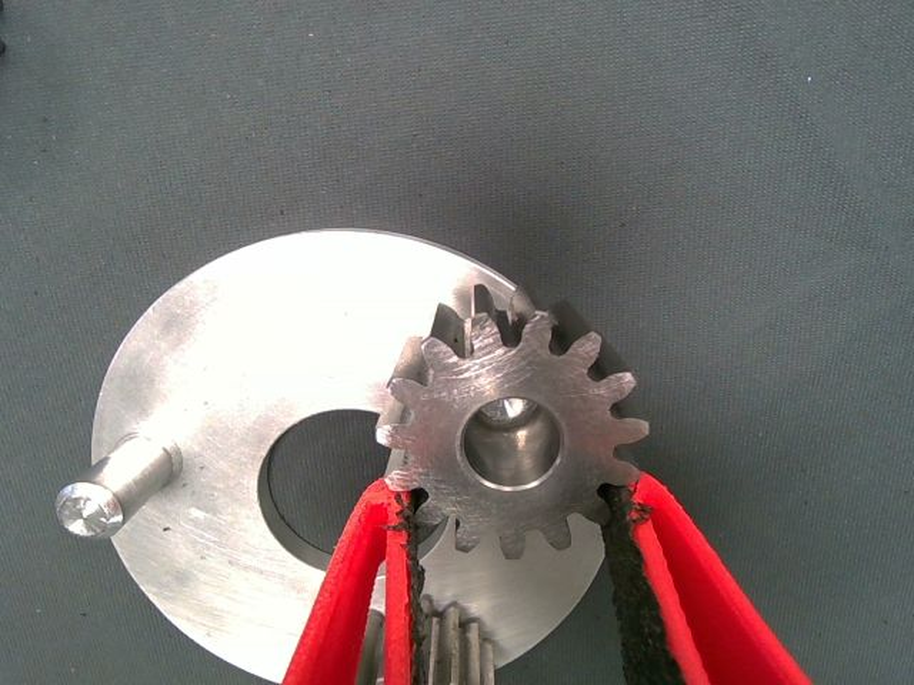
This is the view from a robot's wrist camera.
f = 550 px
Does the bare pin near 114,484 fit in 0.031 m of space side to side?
Yes.
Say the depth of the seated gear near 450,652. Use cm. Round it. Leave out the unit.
14
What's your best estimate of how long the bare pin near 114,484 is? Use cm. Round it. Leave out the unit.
3
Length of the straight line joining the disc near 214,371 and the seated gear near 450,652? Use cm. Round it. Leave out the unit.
9
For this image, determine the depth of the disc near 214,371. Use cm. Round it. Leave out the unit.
13
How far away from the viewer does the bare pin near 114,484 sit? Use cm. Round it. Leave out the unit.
12
